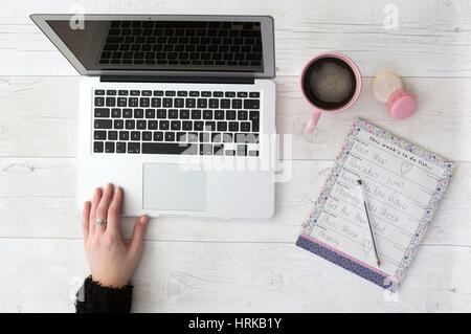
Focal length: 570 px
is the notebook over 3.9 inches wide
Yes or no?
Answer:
Yes
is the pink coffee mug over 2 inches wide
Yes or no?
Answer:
Yes
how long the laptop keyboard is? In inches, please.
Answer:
10.2 inches
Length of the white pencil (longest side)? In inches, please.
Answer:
5.6 inches
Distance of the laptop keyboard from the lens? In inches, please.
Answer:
35.1 inches
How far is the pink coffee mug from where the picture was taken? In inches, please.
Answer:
33.9 inches
